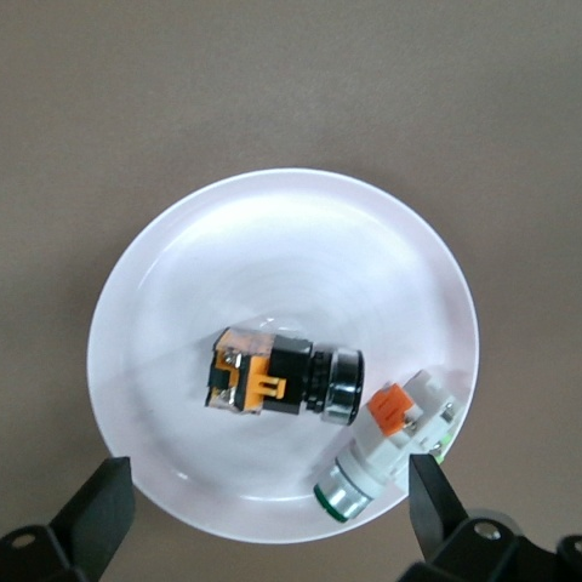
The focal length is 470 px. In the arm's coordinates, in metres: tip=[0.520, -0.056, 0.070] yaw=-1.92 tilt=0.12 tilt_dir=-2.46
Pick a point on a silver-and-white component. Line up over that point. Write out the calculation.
Silver-and-white component: pixel (387, 441)
Spot straight below the gripper: (264, 413)
Error right in the picture ≈ 0.056 m
Error up in the picture ≈ -0.019 m
Picture right, in the arm's axes = (cos(yaw), sin(yaw)) = (cos(-1.92), sin(-1.92)) = (-0.342, -0.940)
Picture up, in the arm's axes = (-sin(yaw), cos(yaw)) = (0.940, -0.342)
Move = error right × picture right + error up × picture up = 0.056 × (-0.342, -0.940) + (-0.019) × (0.940, -0.342) = (-0.037, -0.046) m
Target = tip + move = (0.520, -0.056) + (-0.037, -0.046) = (0.483, -0.102) m
Distance to move = √((-0.037)² + (-0.046)²) = 0.059 m
Lined up to begin with (within 0.02 m)? 0.059 ≥ 0.02, so no
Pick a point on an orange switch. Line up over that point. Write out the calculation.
Orange switch: pixel (280, 377)
Spot straight below the gripper: (264, 413)
Error right in the picture ≈ 0.008 m
Error up in the picture ≈ 0.017 m
Picture right, in the arm's axes = (cos(yaw), sin(yaw)) = (cos(-1.92), sin(-1.92)) = (-0.342, -0.940)
Picture up, in the arm's axes = (-sin(yaw), cos(yaw)) = (0.940, -0.342)
Move = error right × picture right + error up × picture up = 0.008 × (-0.342, -0.940) + 0.017 × (0.940, -0.342) = (0.013, -0.013) m
Target = tip + move = (0.520, -0.056) + (0.013, -0.013) = (0.533, -0.069) m
Distance to move = √(0.013² + (-0.013)²) = 0.018 m
Lined up to begin with (within 0.02 m)? 0.018 < 0.02, so yes
